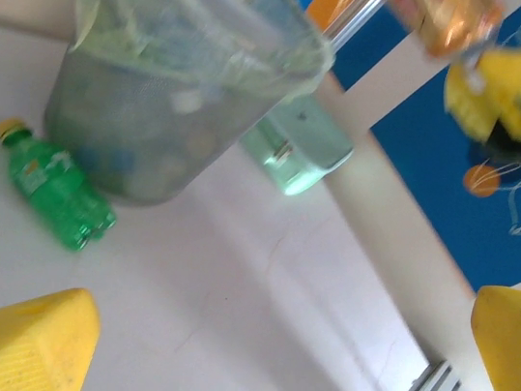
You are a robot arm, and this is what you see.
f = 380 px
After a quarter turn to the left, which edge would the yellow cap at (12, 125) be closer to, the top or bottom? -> bottom
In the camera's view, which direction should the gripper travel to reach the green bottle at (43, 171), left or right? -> left
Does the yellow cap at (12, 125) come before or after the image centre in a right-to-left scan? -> after
